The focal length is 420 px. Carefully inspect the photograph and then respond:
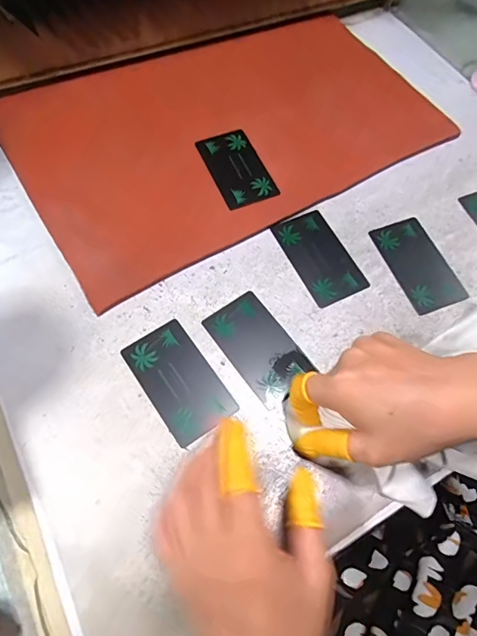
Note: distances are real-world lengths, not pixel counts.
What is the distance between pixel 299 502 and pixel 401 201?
0.913 ft

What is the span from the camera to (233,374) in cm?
31.2

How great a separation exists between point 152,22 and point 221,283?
27.6 centimetres

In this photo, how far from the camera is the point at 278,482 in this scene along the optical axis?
0.281 m

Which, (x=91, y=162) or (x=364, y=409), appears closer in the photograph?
(x=364, y=409)

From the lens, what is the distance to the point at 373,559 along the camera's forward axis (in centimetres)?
39.6

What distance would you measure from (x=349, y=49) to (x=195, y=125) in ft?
0.684

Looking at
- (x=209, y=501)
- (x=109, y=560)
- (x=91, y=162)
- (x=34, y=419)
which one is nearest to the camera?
(x=209, y=501)

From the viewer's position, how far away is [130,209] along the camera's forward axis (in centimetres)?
36.5

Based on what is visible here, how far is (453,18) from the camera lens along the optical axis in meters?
0.512

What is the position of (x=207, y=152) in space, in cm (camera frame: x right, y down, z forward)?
(-2.9, -15.3, 39.2)

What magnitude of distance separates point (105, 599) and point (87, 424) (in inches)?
4.14

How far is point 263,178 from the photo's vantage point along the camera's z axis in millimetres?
379

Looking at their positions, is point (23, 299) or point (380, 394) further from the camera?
point (23, 299)

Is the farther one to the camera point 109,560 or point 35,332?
point 35,332

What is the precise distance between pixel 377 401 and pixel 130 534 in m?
0.172

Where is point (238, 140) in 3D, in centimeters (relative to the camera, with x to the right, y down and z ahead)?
(0.0, -16.7, 40.0)

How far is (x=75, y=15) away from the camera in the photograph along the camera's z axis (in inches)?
14.77

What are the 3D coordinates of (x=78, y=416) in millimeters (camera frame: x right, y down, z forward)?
(-112, 69, 295)

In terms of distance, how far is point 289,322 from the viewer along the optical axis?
0.331 m

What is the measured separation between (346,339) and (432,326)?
0.228 ft

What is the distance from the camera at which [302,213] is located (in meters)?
0.374

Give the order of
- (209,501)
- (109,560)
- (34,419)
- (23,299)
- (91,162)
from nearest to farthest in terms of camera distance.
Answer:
(209,501), (109,560), (34,419), (23,299), (91,162)
